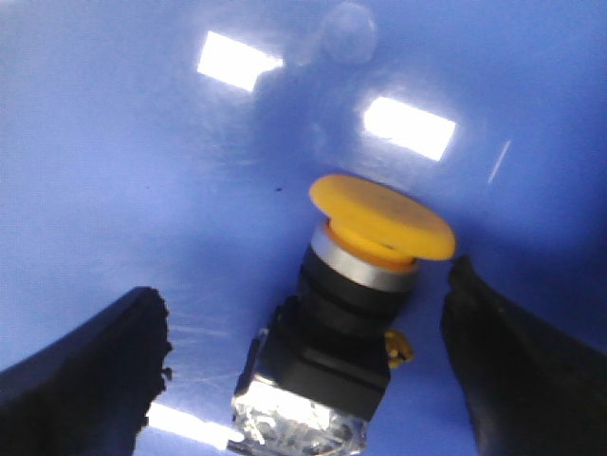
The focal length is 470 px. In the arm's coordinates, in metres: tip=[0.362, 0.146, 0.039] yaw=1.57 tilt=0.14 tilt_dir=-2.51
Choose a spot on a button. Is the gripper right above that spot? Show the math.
Button: at (356, 304)
Going straight down, the gripper lands at: (303, 332)
Gap right in the picture ≈ 0.013 m
Gap up in the picture ≈ 0.010 m
Picture right, in the arm's axes = (cos(yaw), sin(yaw)) = (cos(1.57), sin(1.57)) = (0.001, 1.000)
Picture up, in the arm's axes = (-sin(yaw), cos(yaw)) = (-1.000, 0.001)
Move = gap right · picture right + gap up · picture up = 0.013 · (0.001, 1.000) + 0.010 · (-1.000, 0.001) = (-0.010, 0.013) m
Target = tip + move = (0.362, 0.146) + (-0.010, 0.013) = (0.352, 0.159) m
Length of the move = √((-0.010)² + 0.013²) = 0.016 m
Lined up (within 0.02 m)? 0.016 < 0.02, so yes
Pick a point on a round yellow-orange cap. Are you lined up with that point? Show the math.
Round yellow-orange cap: at (379, 217)
Going straight down, the gripper lands at: (303, 332)
Gap right in the picture ≈ 0.018 m
Gap up in the picture ≈ 0.031 m
Picture right, in the arm's axes = (cos(yaw), sin(yaw)) = (cos(1.57), sin(1.57)) = (0.001, 1.000)
Picture up, in the arm's axes = (-sin(yaw), cos(yaw)) = (-1.000, 0.001)
Move = gap right · picture right + gap up · picture up = 0.018 · (0.001, 1.000) + 0.031 · (-1.000, 0.001) = (-0.031, 0.018) m
Target = tip + move = (0.362, 0.146) + (-0.031, 0.018) = (0.331, 0.164) m
Length of the move = √((-0.031)² + 0.018²) = 0.036 m
Lined up (within 0.02 m)? 0.036 ≥ 0.02, so no
